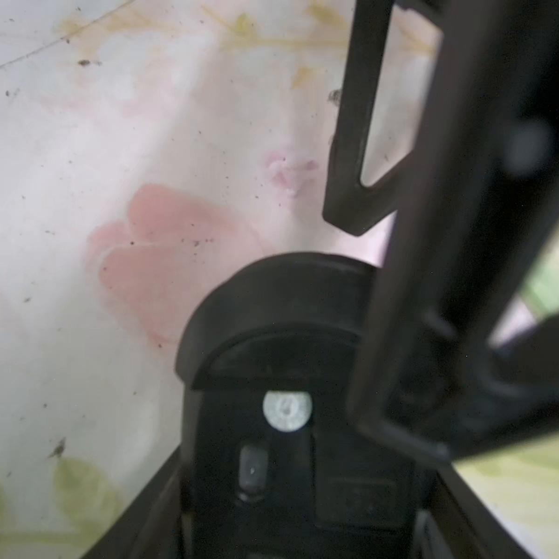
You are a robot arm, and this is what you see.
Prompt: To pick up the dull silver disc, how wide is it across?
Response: Roughly 0.010 metres

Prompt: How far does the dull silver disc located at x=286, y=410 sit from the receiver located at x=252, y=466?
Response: Roughly 0.014 metres

